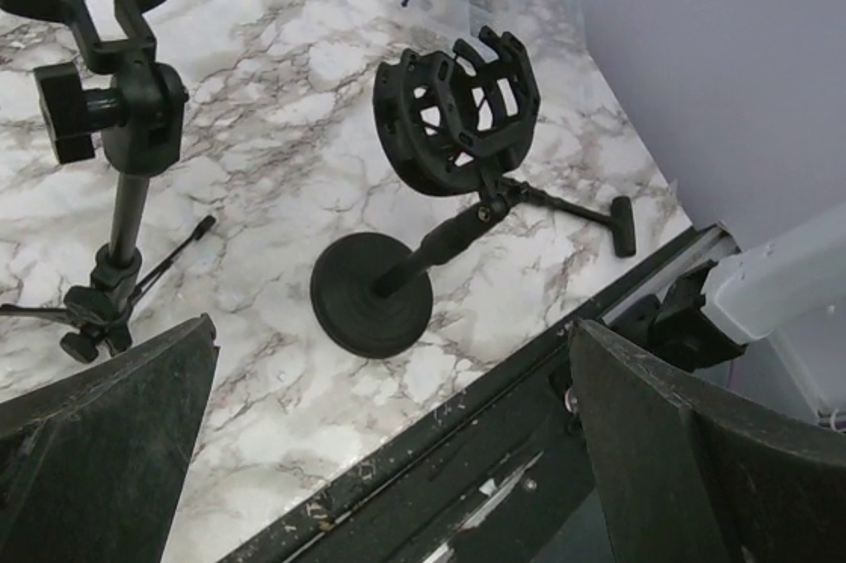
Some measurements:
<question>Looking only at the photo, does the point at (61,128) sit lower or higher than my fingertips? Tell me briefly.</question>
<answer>The point at (61,128) is higher in the photo.</answer>
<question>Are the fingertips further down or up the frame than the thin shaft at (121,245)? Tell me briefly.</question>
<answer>The fingertips are further down in the frame.</answer>
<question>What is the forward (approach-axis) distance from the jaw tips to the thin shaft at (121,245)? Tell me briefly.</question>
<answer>82 millimeters from the fingertips.</answer>
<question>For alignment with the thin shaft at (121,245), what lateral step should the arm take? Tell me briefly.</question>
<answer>Estimate: 118 millimeters left.</answer>
